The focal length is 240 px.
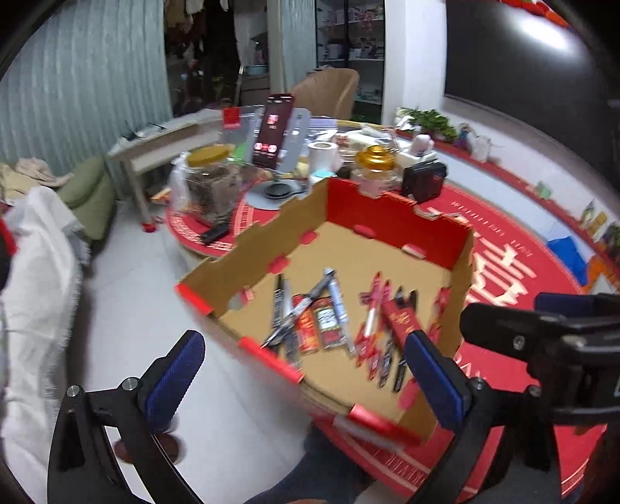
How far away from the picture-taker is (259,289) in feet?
1.027

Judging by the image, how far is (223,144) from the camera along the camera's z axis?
0.544 metres

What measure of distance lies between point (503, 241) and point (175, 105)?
4323mm

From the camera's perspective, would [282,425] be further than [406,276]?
Yes

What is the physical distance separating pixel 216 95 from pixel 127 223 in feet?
9.761

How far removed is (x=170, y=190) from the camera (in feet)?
1.910

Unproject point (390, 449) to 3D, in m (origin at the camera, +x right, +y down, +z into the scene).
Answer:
(0.080, 0.173, 0.161)

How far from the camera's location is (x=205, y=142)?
53.6 centimetres

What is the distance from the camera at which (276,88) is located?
2.118 meters

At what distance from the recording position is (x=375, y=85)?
1.648 m

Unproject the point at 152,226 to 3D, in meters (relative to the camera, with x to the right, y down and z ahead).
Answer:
(-0.886, -0.220, 1.170)

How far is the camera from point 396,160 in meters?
0.471

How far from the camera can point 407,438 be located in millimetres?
109

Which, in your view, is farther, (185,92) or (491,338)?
(185,92)

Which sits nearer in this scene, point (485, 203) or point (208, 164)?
point (208, 164)

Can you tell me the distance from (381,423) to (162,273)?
108.9cm

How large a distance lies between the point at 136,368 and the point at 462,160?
86.02 inches

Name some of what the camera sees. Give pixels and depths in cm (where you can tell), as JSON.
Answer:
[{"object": "gold-lidded glass jar", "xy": [376, 166]}, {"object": "grey stand", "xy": [295, 139], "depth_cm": 39.1}]
